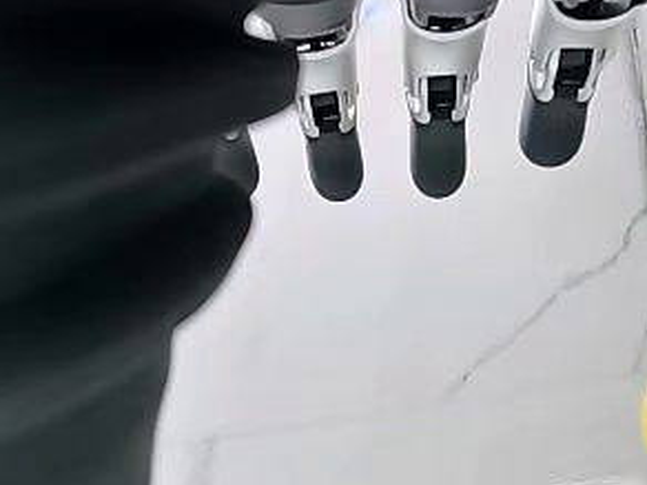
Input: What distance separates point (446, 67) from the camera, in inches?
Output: Roughly 6.1 in from the viewpoint.
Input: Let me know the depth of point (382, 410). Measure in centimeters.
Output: Looks like 93.4 cm.
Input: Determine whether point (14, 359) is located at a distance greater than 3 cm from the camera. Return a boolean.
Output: True
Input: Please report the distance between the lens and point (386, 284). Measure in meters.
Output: About 0.867 m.
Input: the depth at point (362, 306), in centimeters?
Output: The camera is 88.6 cm from point (362, 306).
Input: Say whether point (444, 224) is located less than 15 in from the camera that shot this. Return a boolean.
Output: False
